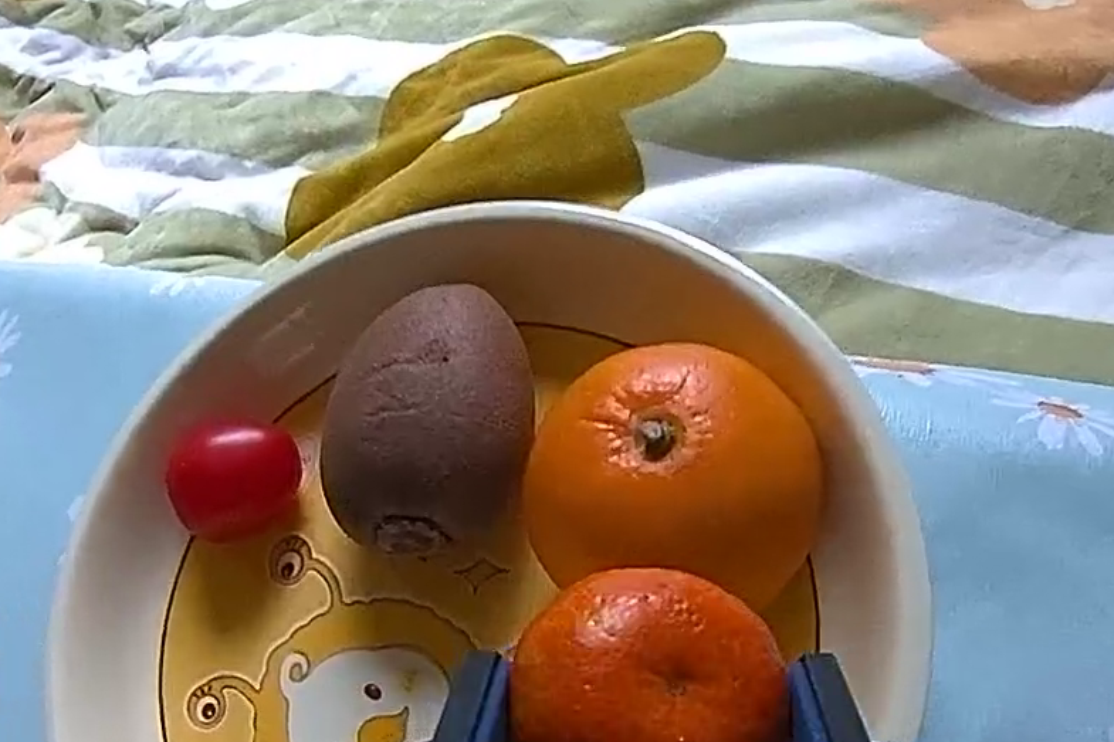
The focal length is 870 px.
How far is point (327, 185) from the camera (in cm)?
55.3
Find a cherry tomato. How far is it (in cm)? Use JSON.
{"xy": [233, 480], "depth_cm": 19.3}
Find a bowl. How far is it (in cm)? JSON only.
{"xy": [102, 629], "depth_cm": 18.4}
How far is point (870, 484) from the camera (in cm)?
15.8
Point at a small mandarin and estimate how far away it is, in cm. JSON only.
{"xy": [652, 702], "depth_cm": 10.2}
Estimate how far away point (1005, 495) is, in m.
0.189
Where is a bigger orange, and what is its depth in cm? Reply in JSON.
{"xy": [673, 473], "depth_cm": 15.0}
